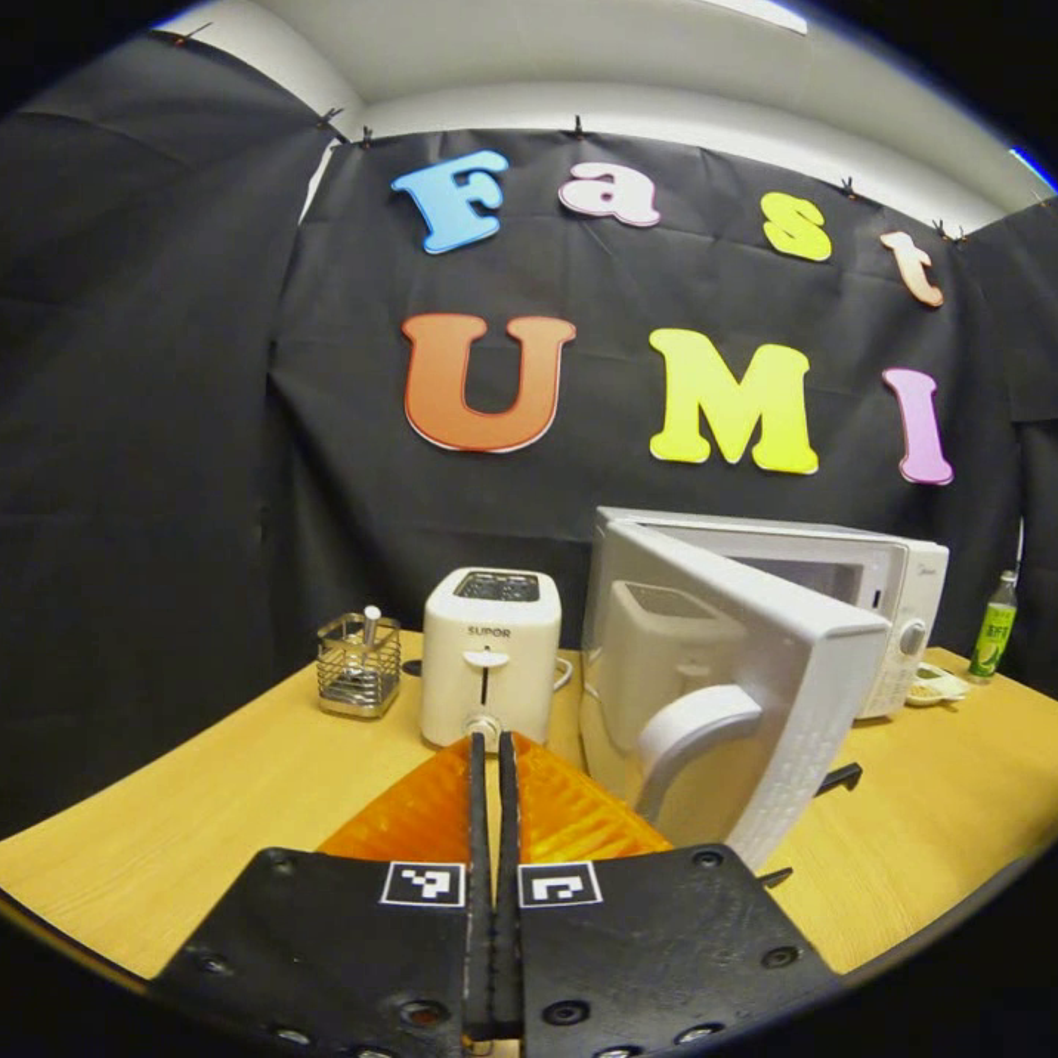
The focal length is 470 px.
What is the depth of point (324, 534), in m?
0.844
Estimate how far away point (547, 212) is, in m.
0.769
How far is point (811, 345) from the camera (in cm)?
74.7
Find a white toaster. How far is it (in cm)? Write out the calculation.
Pixel: (489, 619)
Edge pixels: (423, 653), (555, 663)
Size in pixels = √((555 - 423)² + (663 - 653)²) = 132 px
True size ≈ 11.1 cm
Depth = focal length · true size / size in pixels = 470 · 11.1 / 132 = 39.5 cm
